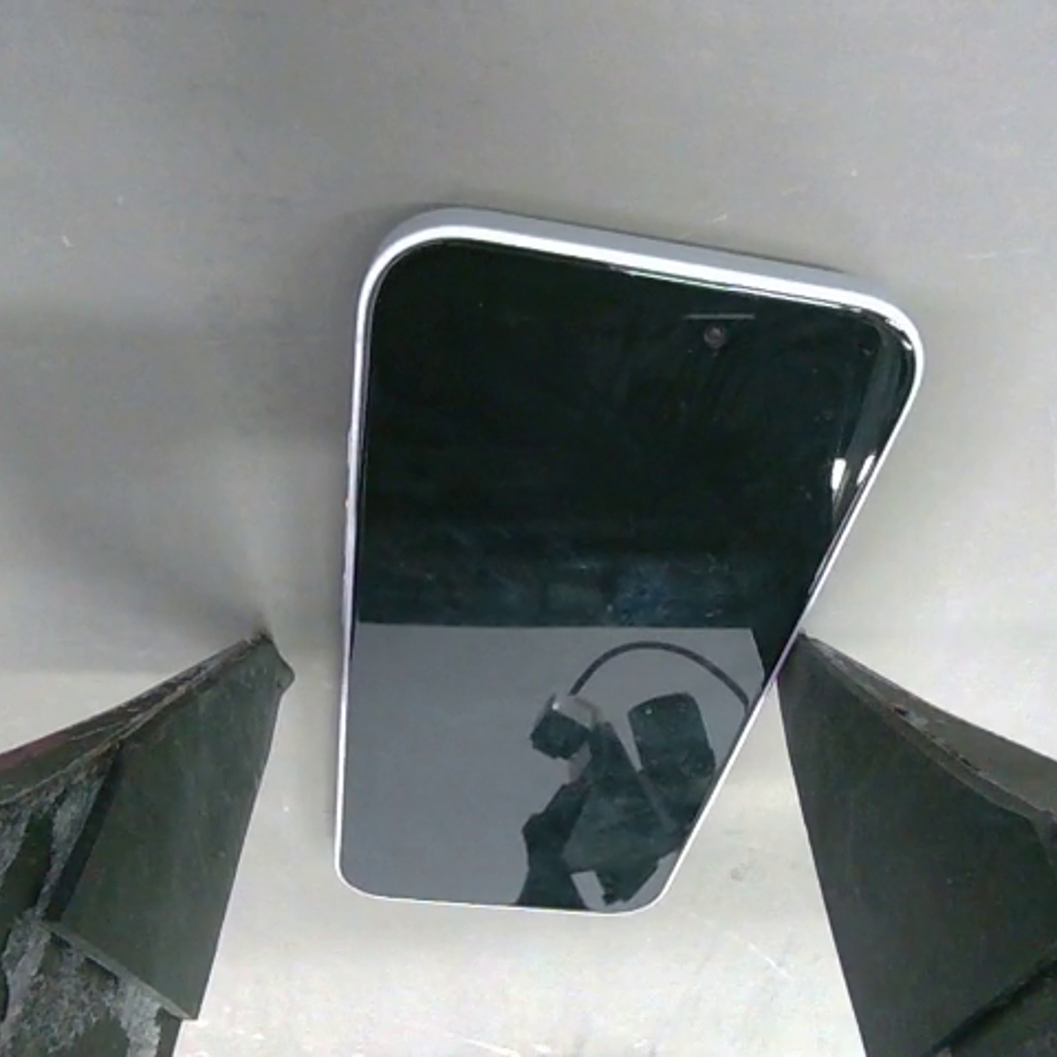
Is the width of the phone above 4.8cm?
yep

